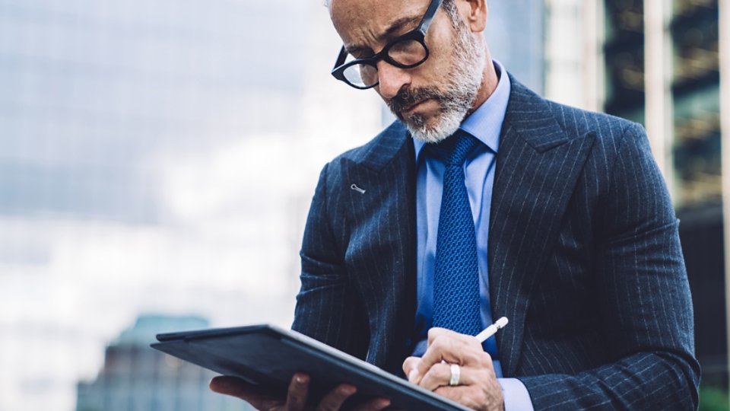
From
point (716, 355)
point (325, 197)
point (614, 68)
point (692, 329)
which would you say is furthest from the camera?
point (614, 68)

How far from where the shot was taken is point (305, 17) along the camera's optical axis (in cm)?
4194

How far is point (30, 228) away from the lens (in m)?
36.8

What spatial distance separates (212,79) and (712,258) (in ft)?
69.5

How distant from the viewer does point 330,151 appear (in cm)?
4284

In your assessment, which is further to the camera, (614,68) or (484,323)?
(614,68)

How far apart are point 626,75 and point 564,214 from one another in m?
35.3

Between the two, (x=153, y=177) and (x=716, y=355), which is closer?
(x=716, y=355)

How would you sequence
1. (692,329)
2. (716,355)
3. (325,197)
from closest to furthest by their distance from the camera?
1. (692,329)
2. (325,197)
3. (716,355)

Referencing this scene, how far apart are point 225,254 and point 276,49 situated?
30.5 feet

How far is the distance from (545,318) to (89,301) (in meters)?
37.4

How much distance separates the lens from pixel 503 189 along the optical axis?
86.2 inches

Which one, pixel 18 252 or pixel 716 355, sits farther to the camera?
pixel 18 252

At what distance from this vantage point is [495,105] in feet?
7.82

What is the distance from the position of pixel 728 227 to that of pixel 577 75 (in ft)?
35.3

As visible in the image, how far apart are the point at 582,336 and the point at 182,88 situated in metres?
38.1

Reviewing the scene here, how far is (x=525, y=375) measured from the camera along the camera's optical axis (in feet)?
6.72

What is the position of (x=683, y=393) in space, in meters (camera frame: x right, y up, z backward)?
(0.67, -0.39, -1.99)

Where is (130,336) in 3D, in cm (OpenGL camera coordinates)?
(-944, -525, -3806)

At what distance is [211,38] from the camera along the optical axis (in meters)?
40.1

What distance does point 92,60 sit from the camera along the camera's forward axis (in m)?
38.8

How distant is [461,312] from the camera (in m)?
2.15

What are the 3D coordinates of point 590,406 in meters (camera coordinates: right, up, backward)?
(0.46, -0.41, -1.91)
